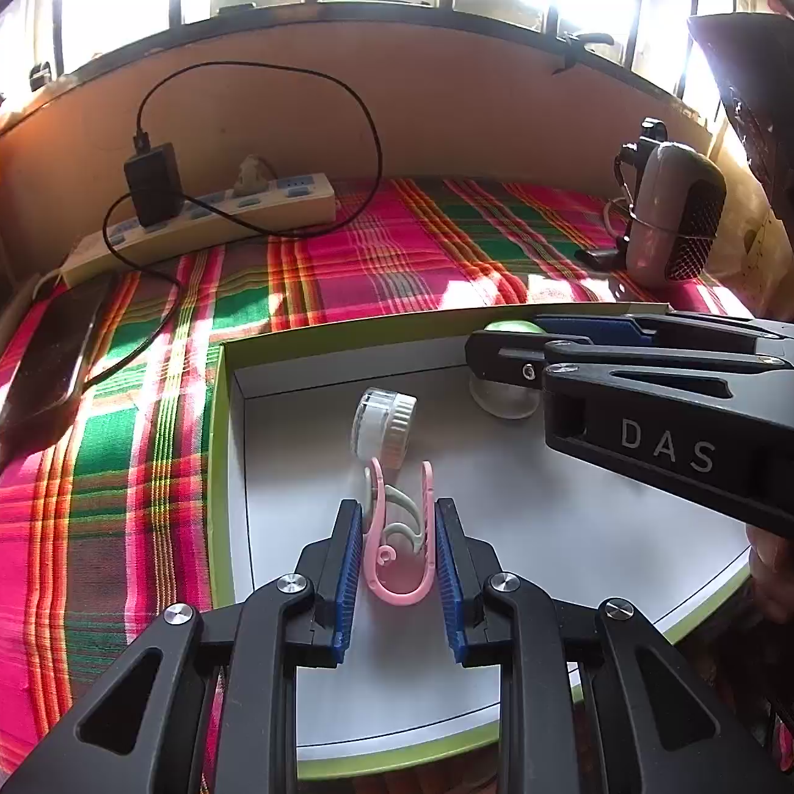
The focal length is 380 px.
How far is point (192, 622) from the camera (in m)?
0.062
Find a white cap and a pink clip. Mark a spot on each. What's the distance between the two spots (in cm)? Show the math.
White cap: pixel (383, 417), depth ≈ 12.6 cm
Pink clip: pixel (400, 571), depth ≈ 11.7 cm
Difference across the image ≈ 5.1 cm
Depth difference = 12.6 − 11.7 = 0.9 cm
Straight-line distance = √(difference across the image² + depth difference²) = √(5.1² + 0.9²) = 5.2 cm
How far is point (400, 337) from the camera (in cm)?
15.3
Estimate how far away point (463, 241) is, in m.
0.269
